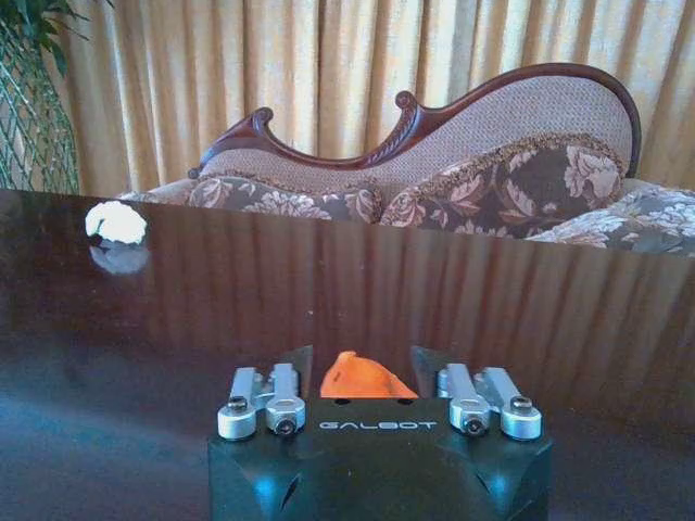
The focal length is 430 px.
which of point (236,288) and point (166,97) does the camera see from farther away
Point (166,97)

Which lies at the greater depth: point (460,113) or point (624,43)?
Point (624,43)

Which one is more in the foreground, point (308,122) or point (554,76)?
Point (554,76)

